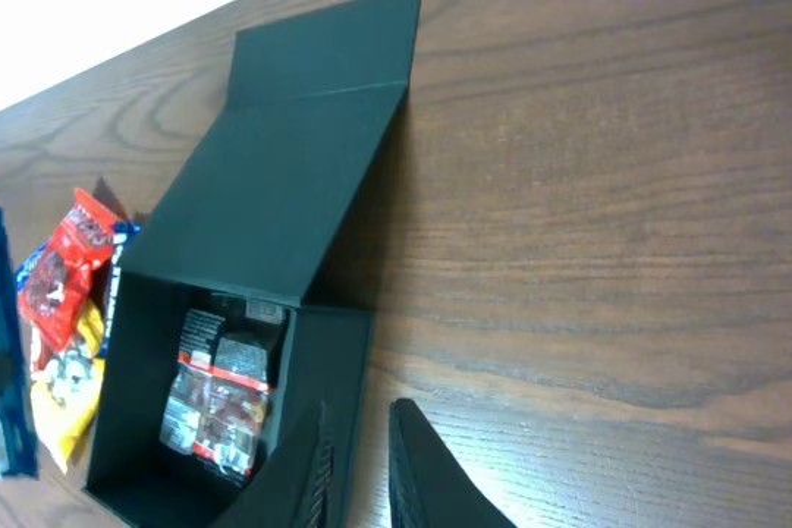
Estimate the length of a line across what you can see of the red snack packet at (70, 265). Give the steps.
Actual span ≈ 15.1 cm
Endpoints: (39, 328), (101, 204)
Span in the image = √((101 - 39)² + (328 - 204)²) = 139 px
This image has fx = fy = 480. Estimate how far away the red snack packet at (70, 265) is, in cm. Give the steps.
Depth = focal length · actual span / span in the image = 480 · 15.1 / 139 = 52.1 cm
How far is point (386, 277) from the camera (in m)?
0.332
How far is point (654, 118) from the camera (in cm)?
25.0
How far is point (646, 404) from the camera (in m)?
0.237
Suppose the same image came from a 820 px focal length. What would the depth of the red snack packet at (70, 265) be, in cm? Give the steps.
Depth = focal length · actual span / span in the image = 820 · 15.1 / 139 = 89.1 cm
